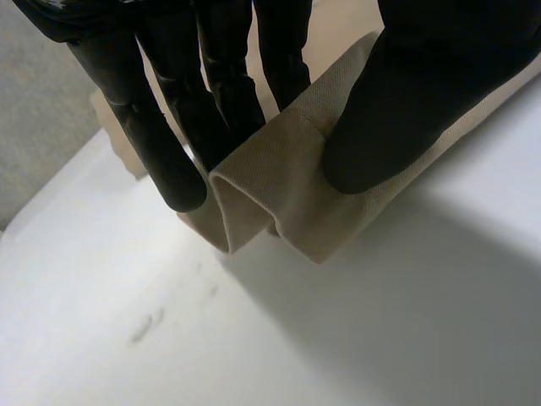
Operator: Checking: how far is the surface at x=473, y=386 from my camera right now? Report lengths in cm. Return JSON.
Robot: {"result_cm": 10.0}
Operator: distance from camera to the surface at x=70, y=317? Report lengths in cm. Return JSON.
Robot: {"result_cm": 25.0}
Operator: Along the viewing direction, how far away is the surface at x=458, y=282? Report lengths in cm. Return JSON.
Robot: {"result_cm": 11.8}
Operator: From the camera's point of view, how much farther is the surface at x=6, y=169 than the surface at x=526, y=245? Report lengths in cm. Return JSON.
Robot: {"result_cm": 48.9}
Operator: Find the distance between the surface at x=37, y=154 and the camera. Report lengths in cm. Return JSON.
Robot: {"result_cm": 61.6}
Operator: Camera distance of the surface at x=403, y=310? Report lengths in cm. Return JSON.
Robot: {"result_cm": 12.0}
